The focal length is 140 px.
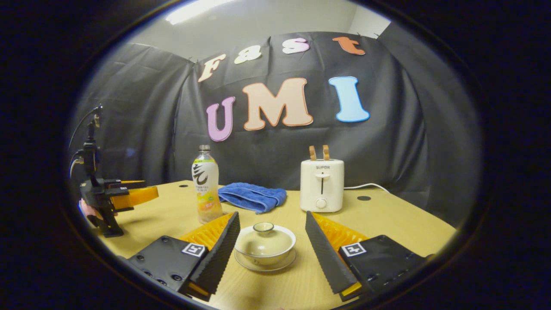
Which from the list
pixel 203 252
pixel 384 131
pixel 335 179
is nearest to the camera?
pixel 203 252

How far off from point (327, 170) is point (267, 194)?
237mm

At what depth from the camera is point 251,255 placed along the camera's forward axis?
0.428ft

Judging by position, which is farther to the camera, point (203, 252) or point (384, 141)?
point (384, 141)

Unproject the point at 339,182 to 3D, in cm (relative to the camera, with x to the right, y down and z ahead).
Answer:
(18.1, 7.9, 36.7)

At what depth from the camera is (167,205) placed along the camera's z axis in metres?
0.36

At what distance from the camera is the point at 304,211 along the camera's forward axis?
16.21 inches

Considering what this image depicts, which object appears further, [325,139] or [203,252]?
[325,139]

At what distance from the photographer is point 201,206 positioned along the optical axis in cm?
29.5

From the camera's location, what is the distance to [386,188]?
0.53 meters

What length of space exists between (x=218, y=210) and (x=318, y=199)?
278 mm

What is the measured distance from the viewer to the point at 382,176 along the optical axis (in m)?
0.54

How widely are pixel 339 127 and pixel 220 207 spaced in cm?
65.3

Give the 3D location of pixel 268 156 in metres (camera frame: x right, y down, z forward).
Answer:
(-0.042, -0.006, 0.757)

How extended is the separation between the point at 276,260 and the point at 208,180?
24.9 cm

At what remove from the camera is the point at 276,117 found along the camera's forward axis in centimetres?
73.6

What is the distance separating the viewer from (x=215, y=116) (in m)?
0.83

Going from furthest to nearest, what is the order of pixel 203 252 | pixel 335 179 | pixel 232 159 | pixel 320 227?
pixel 232 159 → pixel 335 179 → pixel 320 227 → pixel 203 252

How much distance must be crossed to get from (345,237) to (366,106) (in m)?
0.73

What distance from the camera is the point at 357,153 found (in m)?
0.59

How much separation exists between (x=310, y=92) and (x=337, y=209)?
0.68m

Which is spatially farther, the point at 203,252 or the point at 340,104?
the point at 340,104

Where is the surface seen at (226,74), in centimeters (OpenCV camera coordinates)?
(-39.0, -73.6, 85.0)
